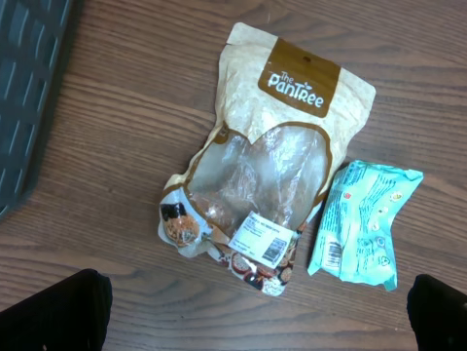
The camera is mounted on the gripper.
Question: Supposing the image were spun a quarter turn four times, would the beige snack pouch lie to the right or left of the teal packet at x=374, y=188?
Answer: left

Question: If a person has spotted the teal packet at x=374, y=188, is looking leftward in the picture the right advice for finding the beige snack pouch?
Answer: yes

